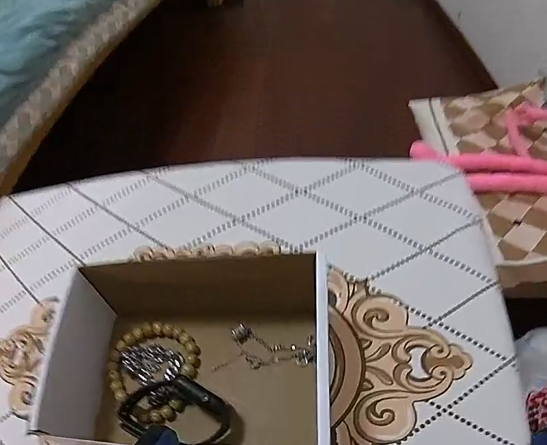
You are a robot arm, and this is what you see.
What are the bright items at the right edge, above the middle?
They are long, pink, tube-like items.
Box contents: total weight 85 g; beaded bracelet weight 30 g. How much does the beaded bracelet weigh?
30 g
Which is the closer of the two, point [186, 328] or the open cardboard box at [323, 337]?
open cardboard box at [323, 337]
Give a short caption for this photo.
An open box of bracelets and chains sits on a white table with a diamond pattern.
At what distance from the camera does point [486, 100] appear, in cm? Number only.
79.0
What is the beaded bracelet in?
An open cardboard box
